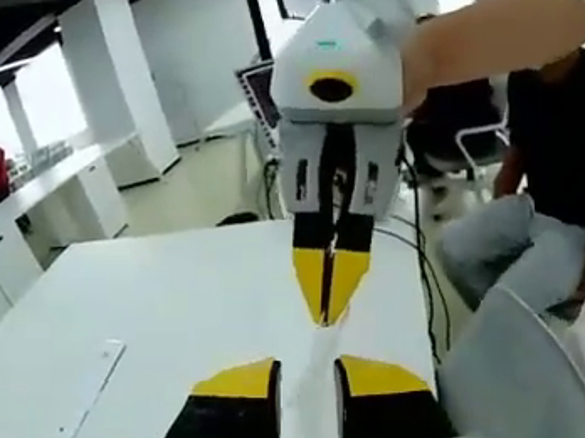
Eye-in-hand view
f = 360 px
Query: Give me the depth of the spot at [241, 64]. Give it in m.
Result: 4.454 meters
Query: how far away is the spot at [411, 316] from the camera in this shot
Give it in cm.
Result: 54.2 centimeters
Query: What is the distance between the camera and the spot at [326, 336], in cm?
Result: 55.8 centimeters
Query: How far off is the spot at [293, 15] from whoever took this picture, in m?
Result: 0.622 meters
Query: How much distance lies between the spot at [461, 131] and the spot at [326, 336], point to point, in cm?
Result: 142.4 centimeters
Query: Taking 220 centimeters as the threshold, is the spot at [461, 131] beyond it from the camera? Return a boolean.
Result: False
